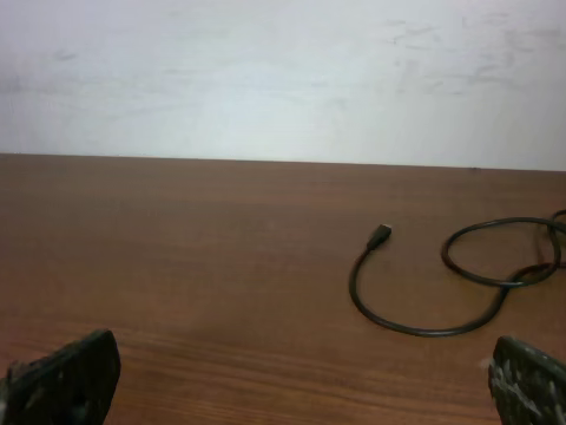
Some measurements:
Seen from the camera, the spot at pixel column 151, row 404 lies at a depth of 27.9 centimeters.
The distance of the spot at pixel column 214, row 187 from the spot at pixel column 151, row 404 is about 35.6 centimeters.
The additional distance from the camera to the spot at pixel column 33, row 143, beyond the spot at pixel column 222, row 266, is 34.7 centimeters.
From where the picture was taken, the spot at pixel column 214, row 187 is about 58.8 centimeters away.
